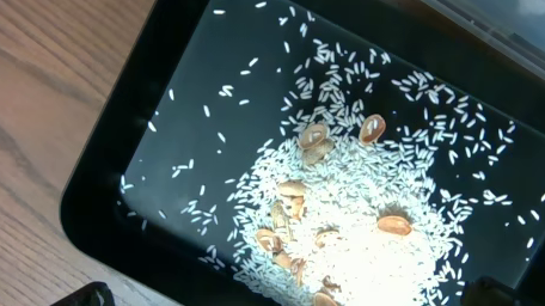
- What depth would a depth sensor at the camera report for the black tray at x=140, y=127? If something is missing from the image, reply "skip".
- about 23.8 cm
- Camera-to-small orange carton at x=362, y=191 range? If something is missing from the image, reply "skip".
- skip
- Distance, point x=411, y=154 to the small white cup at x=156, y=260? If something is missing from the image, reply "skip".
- skip
